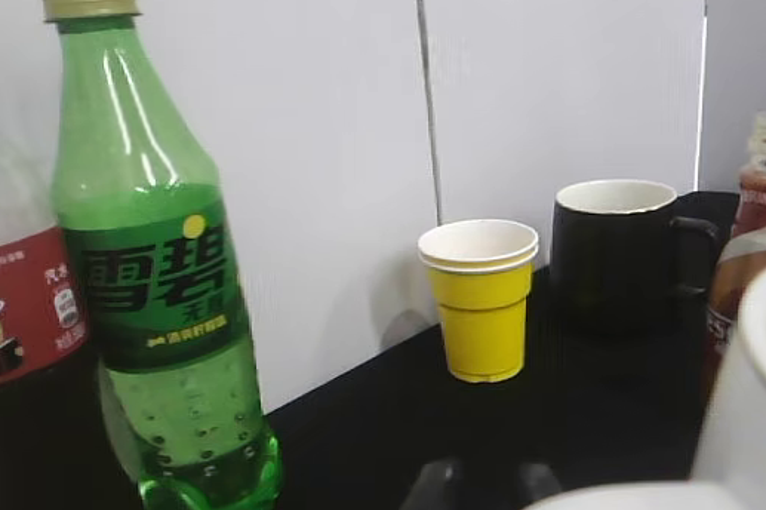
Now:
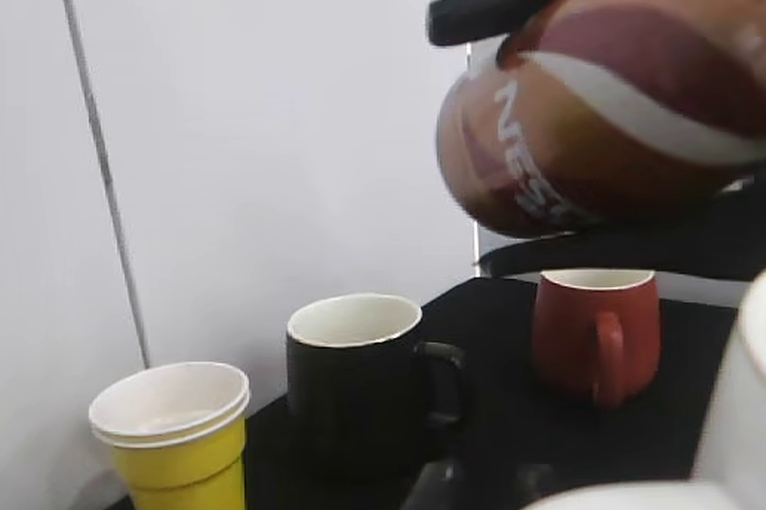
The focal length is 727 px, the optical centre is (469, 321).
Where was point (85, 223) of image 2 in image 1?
[408, 100]
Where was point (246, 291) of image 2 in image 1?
[512, 175]
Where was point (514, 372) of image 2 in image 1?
hidden
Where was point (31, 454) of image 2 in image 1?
[363, 284]
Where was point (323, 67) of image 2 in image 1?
out of view
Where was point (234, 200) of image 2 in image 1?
[510, 92]
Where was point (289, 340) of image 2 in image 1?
[557, 208]
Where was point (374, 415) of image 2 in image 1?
[630, 278]
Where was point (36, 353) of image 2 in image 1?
[371, 203]
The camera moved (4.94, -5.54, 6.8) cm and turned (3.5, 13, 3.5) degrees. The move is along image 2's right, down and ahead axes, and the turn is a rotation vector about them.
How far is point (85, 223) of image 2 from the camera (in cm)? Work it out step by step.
Same point in image 1: (408, 100)
Lens distortion: small
With the camera's turn undone = (408, 100) rotated by (-3.5, -13, -3.5) degrees = (225, 148)
Parallax in x = 225 - 85 = 140 px
Pixels from centre = 225 - 469 = -244 px
Depth = (focal length × move right - pixels from centre × move ahead) / parallax = (727 × 4.94 - (-244) × 6.8) / 140 = (3591.38 - (-1659.2)) / 140 = 5250.58 / 140 = 37.5 cm
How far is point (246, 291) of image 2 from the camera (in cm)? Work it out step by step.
Same point in image 1: (512, 175)
Lens distortion: small
With the camera's turn undone = (512, 175) rotated by (-3.5, -13, -3.5) degrees = (339, 222)
Parallax in x = 339 - 246 = 93 px
Pixels from centre = 339 - 469 = -130 px
Depth = (focal length × move right - pixels from centre × move ahead) / parallax = (727 × 4.94 - (-130) × 6.8) / 93 = (3591.38 - (-884)) / 93 = 4475.38 / 93 = 48.1 cm
